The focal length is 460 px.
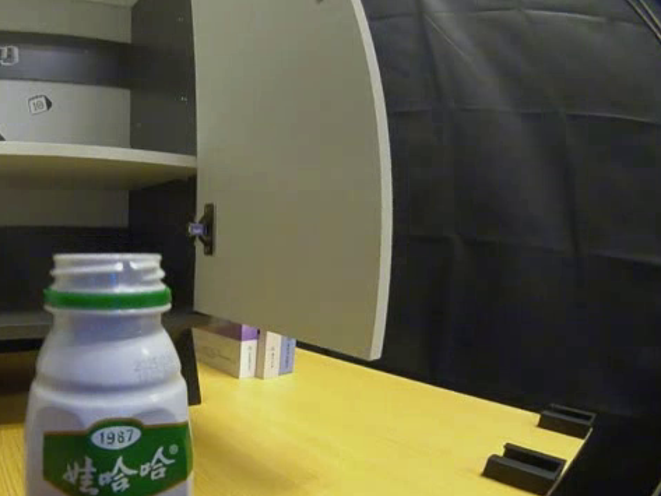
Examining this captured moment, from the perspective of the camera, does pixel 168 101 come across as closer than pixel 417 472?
No

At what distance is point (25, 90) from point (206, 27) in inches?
13.55

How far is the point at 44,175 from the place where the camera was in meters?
0.458

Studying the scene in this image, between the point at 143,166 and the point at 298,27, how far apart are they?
251mm

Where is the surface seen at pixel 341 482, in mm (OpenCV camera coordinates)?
(31, 239, 373)

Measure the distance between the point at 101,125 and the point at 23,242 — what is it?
10.80 inches

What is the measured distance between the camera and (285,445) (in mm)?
438

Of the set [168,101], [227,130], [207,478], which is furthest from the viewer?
[168,101]

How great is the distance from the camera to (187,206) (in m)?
0.523

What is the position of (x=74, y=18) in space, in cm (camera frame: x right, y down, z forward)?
(-38.9, -50.6, 63.3)

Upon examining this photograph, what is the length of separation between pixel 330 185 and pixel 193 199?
0.216 meters

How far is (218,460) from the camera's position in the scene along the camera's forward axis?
37.4 cm

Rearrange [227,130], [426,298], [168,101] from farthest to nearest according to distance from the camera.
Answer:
[426,298]
[168,101]
[227,130]

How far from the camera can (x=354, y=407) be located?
1.941 feet

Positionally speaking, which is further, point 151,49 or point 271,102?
point 151,49

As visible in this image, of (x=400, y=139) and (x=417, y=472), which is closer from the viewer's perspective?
(x=417, y=472)

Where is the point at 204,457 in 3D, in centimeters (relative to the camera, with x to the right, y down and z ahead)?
(-10.7, 22.8, 37.5)

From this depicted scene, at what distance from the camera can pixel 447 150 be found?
129.2 cm

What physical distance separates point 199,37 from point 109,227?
37.3cm

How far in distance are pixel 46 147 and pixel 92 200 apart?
0.285m

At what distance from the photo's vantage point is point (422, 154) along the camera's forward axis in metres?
1.298

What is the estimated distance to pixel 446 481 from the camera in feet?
1.310

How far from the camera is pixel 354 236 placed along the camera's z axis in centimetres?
35.7
